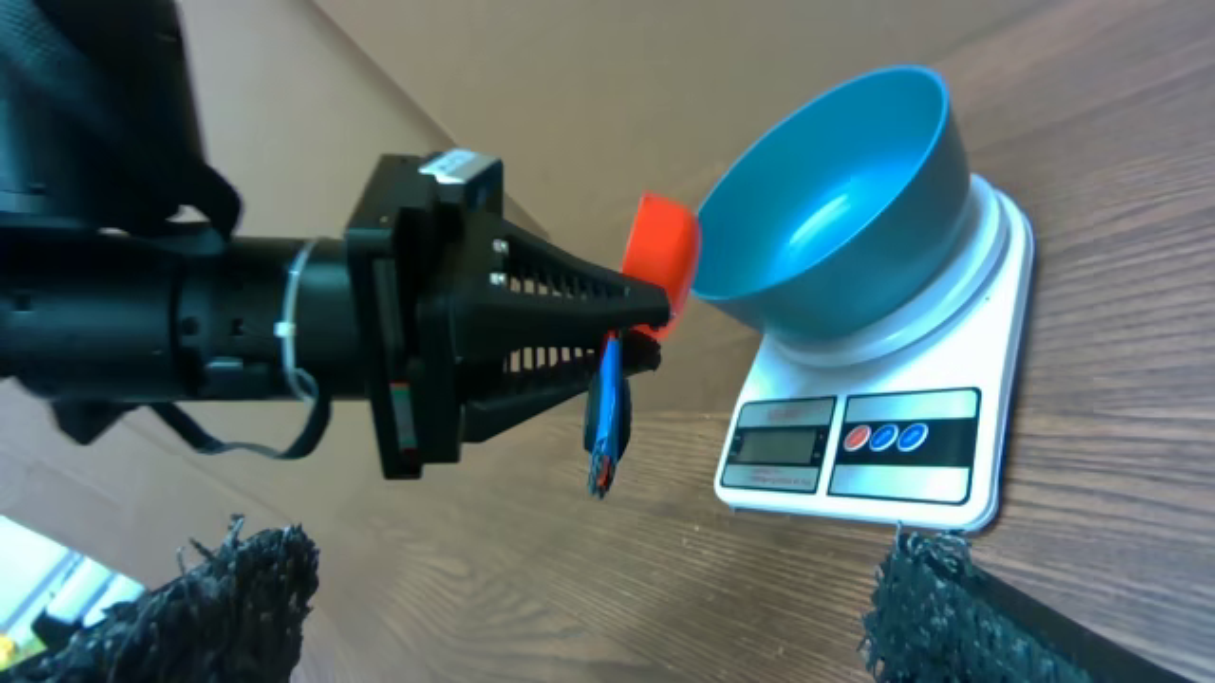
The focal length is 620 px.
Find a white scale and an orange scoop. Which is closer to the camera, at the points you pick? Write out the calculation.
White scale: pixel (870, 410), depth ≈ 30.9 cm
Orange scoop: pixel (665, 238), depth ≈ 24.7 cm
Compare the depths: 24.7 < 30.9
Closer: orange scoop
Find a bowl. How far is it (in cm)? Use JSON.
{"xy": [832, 207], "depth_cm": 40.4}
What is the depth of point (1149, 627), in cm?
19.9
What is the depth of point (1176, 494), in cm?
21.6
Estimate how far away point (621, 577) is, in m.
0.395
